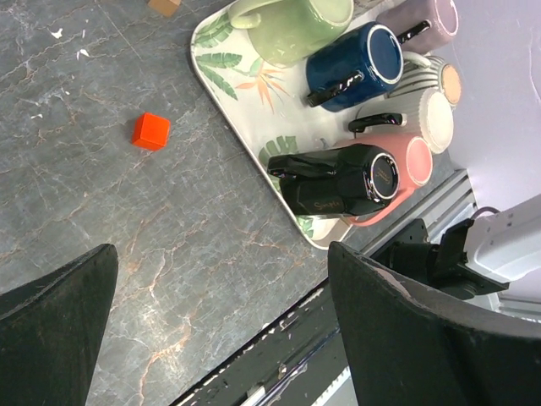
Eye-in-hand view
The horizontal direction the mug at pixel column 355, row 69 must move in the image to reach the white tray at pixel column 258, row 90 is left.
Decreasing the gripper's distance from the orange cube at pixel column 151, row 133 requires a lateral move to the left.
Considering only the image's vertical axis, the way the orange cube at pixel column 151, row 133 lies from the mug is down.
